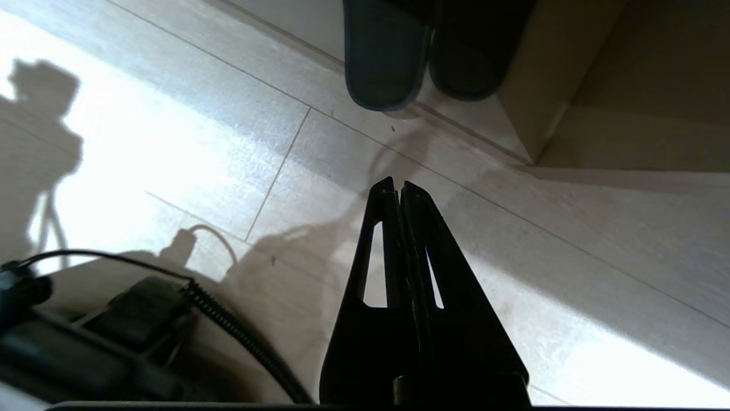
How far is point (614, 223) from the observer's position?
492mm

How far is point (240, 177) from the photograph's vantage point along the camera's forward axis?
0.50 metres

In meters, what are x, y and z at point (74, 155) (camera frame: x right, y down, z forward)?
(-0.381, -0.065, 0.499)

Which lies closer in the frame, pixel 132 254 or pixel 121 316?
pixel 121 316

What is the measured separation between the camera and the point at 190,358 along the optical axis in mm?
530

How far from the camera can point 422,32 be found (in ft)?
1.26

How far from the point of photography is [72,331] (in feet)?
1.10

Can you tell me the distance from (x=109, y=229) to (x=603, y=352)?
2.269 ft

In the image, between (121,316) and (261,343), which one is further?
(261,343)

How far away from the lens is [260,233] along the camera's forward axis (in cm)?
50.5

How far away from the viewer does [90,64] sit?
18.99 inches

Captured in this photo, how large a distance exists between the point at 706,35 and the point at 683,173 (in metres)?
0.11

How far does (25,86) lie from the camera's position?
488 mm

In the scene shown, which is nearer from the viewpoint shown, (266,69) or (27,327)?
(27,327)

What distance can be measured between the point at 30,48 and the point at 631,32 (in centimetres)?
68.6

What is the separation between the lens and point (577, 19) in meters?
0.40

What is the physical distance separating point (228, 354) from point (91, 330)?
0.641 feet

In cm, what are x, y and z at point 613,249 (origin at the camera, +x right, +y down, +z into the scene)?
(32.9, 5.8, 49.6)

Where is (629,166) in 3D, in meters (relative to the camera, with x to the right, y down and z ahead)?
(0.192, -0.029, 0.271)

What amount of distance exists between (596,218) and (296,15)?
17.49 inches

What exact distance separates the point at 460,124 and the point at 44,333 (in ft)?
1.41
